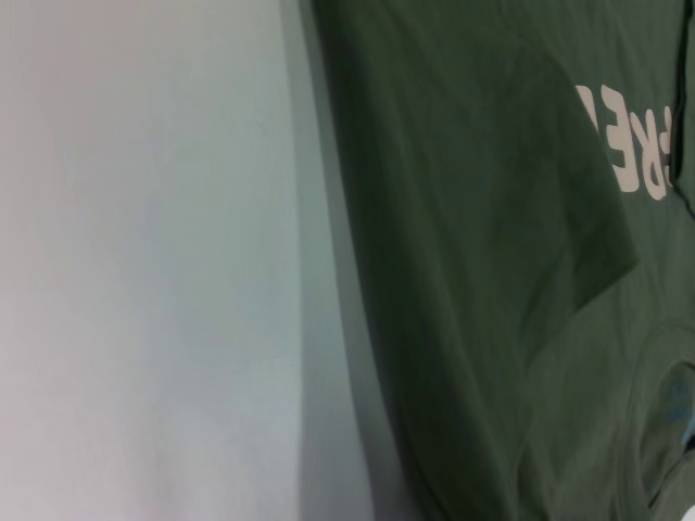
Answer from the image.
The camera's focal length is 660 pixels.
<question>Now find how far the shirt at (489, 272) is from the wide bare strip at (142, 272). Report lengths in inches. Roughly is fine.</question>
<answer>That's roughly 5 inches.</answer>
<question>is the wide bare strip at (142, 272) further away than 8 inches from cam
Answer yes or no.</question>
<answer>No.</answer>
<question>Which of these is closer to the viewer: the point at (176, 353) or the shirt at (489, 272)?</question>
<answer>The point at (176, 353) sits closer.</answer>
